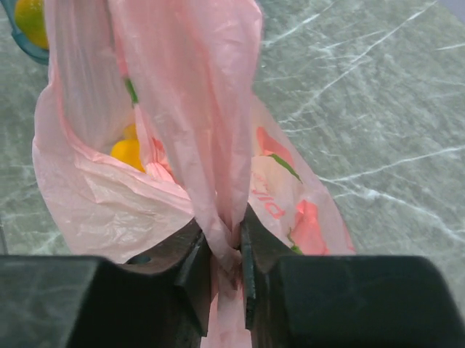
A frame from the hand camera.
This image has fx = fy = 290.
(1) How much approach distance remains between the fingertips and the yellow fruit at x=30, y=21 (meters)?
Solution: 0.24 m
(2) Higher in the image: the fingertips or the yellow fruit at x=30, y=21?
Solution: the yellow fruit at x=30, y=21
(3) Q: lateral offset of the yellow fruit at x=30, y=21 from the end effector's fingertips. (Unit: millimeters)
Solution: 225 mm to the left
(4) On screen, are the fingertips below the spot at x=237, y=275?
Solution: no
